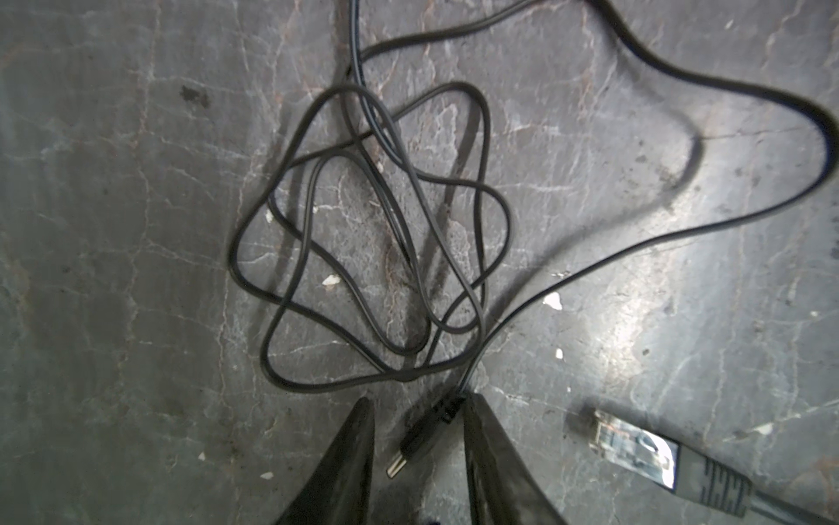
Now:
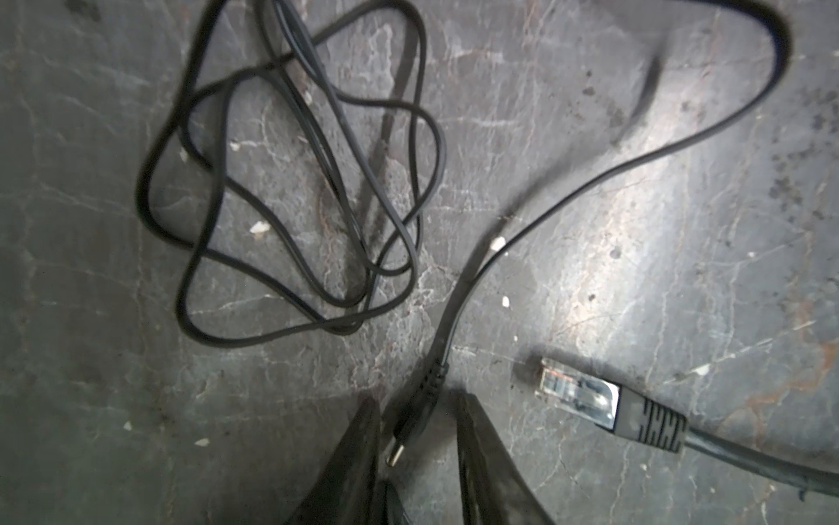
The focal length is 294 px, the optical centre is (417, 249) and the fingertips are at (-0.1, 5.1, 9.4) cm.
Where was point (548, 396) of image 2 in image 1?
[605, 451]
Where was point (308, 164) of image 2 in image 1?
[377, 225]
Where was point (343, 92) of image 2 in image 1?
[419, 170]
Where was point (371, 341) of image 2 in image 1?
[428, 386]
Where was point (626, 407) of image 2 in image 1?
[687, 467]
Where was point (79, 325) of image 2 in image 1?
[168, 363]
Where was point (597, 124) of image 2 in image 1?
[650, 189]
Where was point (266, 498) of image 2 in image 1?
out of view
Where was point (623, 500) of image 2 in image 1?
out of view
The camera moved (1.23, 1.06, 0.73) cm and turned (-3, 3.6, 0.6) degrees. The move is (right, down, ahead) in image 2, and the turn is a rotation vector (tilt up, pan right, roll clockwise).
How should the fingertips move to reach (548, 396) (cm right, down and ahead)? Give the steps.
Match in image 1: (605, 451)
Lens distortion: small
Without the rotation = (605, 451) rotated by (3, -3.6, -0.6) degrees = (576, 421)
Disparity in x = 576 - 548 = 28 px
Pixels from centre = 576 - 417 = 159 px
Depth = (focal length * move right - pixels from centre * move ahead) / disparity = (294 * 1.23 - 159 * 0.73) / 28 = (361.62 - 116.07) / 28 = 245.55 / 28 = 8.8 cm
Right of the camera ≈ 3.9 cm
Down from the camera ≈ 4.1 cm
From the fingertips = (right, down, depth) - fingertips = (3.9, 4.1, 8.8) - (-0.1, 5.1, 9.4) = (4.0, -1.0, -0.6) cm
Is that point where the fingertips would close? maybe
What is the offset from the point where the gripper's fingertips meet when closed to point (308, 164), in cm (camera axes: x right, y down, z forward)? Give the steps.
Match in image 1: (377, 225)
Lens distortion: small
Without the rotation = (377, 225) rotated by (3, -3.6, -0.6) degrees = (357, 210)
Disparity in x = 357 - 308 = 49 px
Pixels from centre = 357 - 417 = -60 px
Depth = (focal length * move right - pixels from centre * move ahead) / disparity = (294 * 1.23 - (-60) * 0.73) / 49 = (361.62 - (-43.8)) / 49 = 405.42 / 49 = 8.3 cm
Right of the camera ≈ -3.1 cm
Down from the camera ≈ -2.2 cm
From the fingertips = (right, down, depth) - fingertips = (-3.1, -2.2, 8.3) - (-0.1, 5.1, 9.4) = (-3.0, -7.3, -1.1) cm
Is that point where the fingertips would close? no
